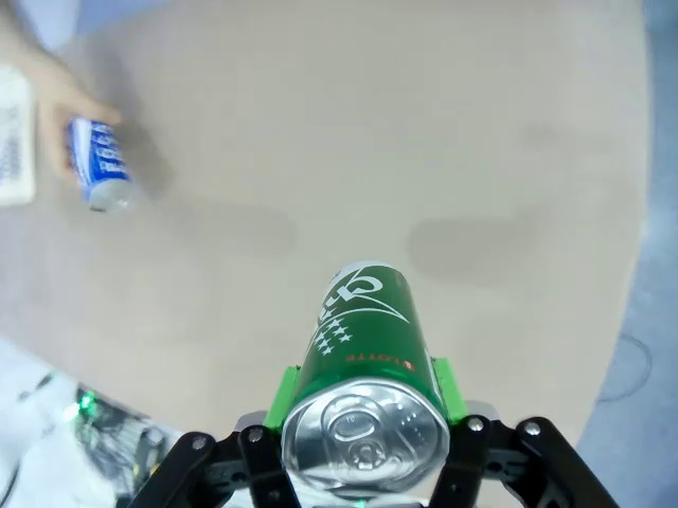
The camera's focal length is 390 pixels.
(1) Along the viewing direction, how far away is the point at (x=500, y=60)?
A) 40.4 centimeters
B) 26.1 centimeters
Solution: B
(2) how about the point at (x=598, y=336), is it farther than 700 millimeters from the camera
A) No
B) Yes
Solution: A
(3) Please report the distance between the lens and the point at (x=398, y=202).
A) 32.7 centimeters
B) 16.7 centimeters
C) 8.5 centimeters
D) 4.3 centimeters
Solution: A
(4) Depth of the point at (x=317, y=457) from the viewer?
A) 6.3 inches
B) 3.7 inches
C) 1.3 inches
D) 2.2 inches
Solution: B
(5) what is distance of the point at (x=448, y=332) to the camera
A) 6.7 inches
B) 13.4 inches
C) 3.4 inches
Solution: B
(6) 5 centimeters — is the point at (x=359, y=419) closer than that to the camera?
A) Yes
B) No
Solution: B
